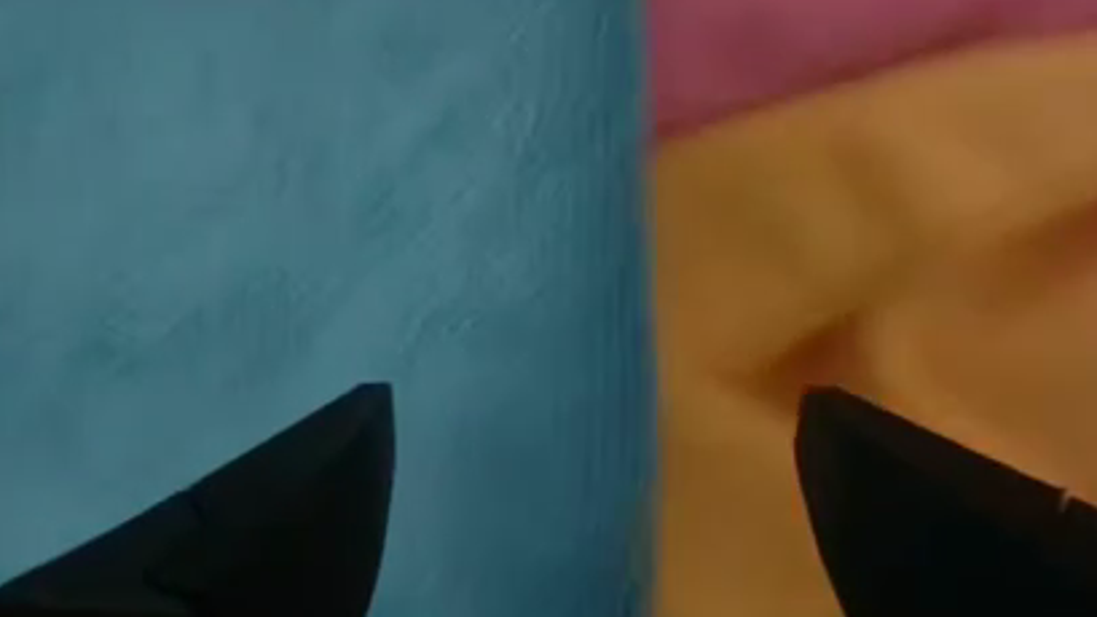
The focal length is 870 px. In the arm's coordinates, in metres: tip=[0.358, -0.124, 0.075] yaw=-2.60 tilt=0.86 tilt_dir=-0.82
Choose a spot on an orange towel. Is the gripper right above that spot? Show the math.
Orange towel: at (1039, 237)
Going straight down, the gripper lands at: (652, 504)
Gap right in the image: about 0.069 m
Gap up in the image: about 0.043 m
Image right, in the arm's axes = (cos(yaw), sin(yaw)) = (cos(-2.60), sin(-2.60)) = (-0.857, -0.516)
Image up, in the arm's axes = (-sin(yaw), cos(yaw)) = (0.516, -0.857)
Move = gap right * image right + gap up * image up = 0.069 * (-0.857, -0.516) + 0.043 * (0.516, -0.857) = (-0.037, -0.072) m
Goal = tip + move = (0.358, -0.124) + (-0.037, -0.072) = (0.321, -0.196) m
Distance to move = sqrt((-0.037)^2 + (-0.072)^2) = 0.081 m
Lined up (within 0.02 m)? 0.081 >= 0.02, so no
